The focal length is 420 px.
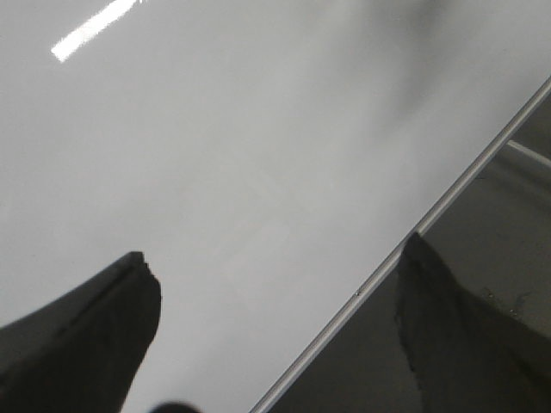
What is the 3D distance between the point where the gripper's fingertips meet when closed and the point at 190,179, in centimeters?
24.2

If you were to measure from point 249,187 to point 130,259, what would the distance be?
259 mm

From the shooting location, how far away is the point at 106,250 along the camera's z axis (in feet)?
1.082

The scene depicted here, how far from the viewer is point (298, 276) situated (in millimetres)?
405

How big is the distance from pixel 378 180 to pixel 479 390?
355mm

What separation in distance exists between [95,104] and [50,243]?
10.7 centimetres

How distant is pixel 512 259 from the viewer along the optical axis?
98.7 centimetres

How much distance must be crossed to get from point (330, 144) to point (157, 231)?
169mm

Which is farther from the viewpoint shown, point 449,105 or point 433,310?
point 449,105

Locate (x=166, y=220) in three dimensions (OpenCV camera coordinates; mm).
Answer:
(-89, 26, 344)

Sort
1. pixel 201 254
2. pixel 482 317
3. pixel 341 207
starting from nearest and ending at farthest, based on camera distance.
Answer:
pixel 482 317 < pixel 201 254 < pixel 341 207

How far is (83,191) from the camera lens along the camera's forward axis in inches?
12.31

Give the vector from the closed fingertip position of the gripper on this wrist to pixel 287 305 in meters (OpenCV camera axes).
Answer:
(0.012, 0.079, 0.291)

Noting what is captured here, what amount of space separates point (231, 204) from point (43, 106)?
155 millimetres

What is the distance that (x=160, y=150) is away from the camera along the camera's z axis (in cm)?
32.9

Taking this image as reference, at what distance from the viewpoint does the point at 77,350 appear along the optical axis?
0.075 metres

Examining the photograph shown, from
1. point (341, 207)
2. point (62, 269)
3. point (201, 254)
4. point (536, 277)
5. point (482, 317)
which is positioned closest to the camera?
point (482, 317)

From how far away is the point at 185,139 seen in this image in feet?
1.099

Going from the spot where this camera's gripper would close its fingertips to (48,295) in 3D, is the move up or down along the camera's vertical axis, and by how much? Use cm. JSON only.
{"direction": "down", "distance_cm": 4.6}

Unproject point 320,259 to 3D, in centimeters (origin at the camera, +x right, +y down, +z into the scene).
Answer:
(4.3, 6.8, 41.2)

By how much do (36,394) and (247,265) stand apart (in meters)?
0.322

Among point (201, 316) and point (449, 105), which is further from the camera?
point (449, 105)

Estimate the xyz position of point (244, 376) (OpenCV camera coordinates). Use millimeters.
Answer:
(-30, 177, 402)

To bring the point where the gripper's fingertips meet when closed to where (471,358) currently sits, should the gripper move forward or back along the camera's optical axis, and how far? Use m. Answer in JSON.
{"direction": "back", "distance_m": 0.038}

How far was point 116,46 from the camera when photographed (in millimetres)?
298

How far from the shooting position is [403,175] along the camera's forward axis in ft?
1.424

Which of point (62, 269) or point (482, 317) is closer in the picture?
point (482, 317)
